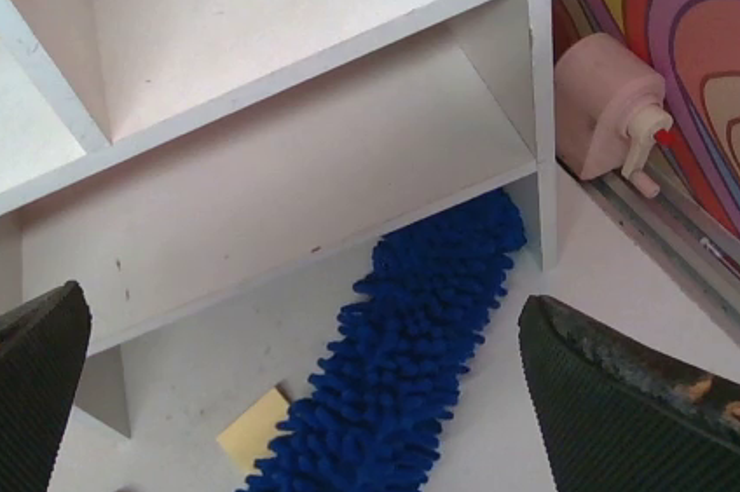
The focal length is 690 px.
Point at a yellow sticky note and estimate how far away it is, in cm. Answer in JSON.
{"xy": [248, 435], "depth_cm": 45.8}
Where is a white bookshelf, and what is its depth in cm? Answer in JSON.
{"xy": [170, 121], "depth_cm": 28.5}
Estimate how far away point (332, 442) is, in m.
0.386
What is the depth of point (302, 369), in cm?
47.9
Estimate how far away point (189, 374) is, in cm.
50.5
